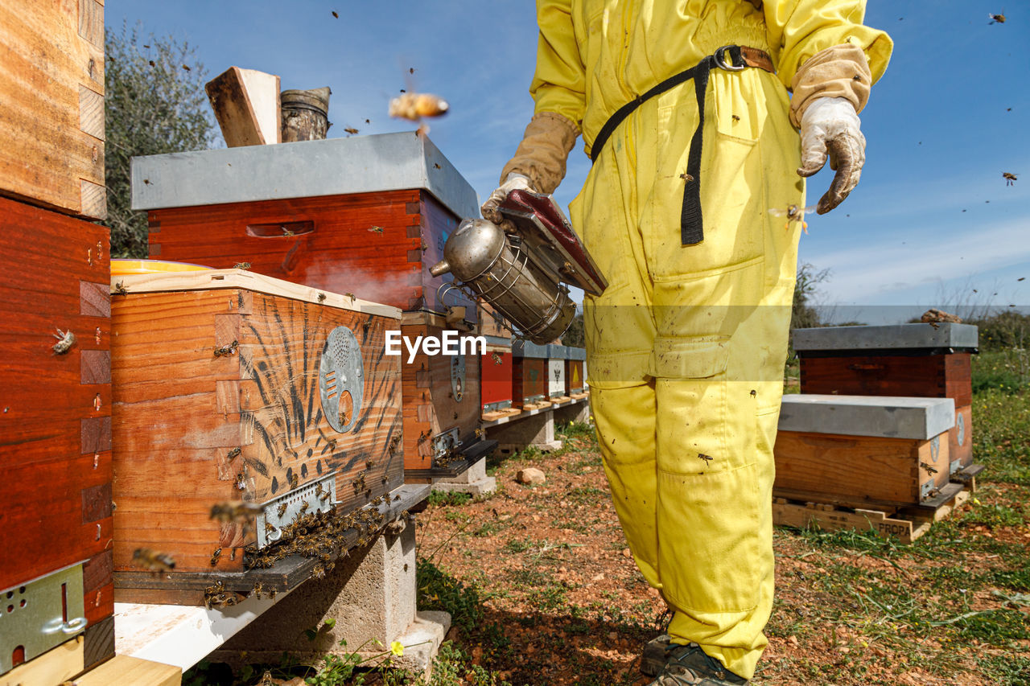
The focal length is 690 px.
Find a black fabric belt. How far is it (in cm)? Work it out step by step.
Pixel: (695, 142)
Opposite edges: (681, 239), (724, 45)
Span in pixels = sqrt((724 - 681)^2 + (239 - 45)^2) = 199 px
Actual span ≈ 29.8 cm
Depth = focal length * actual span / span in pixels = 690 * 29.8 / 199 = 103.3 cm
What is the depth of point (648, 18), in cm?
109.9
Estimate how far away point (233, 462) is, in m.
0.85
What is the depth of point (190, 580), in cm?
85.1
